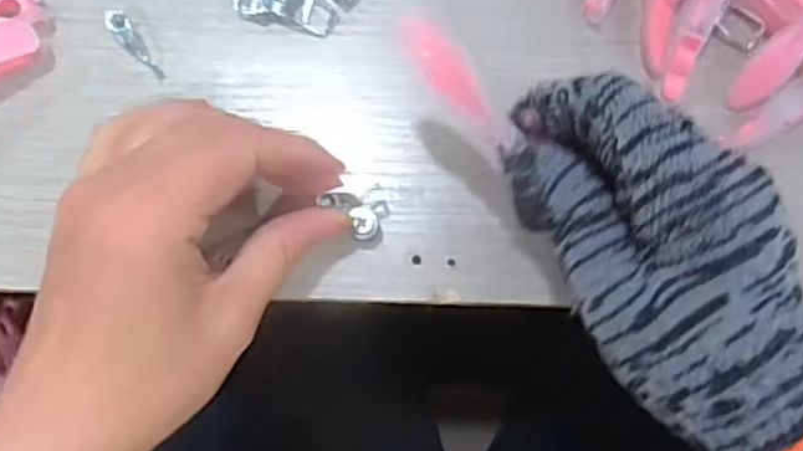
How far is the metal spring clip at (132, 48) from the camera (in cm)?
28.6
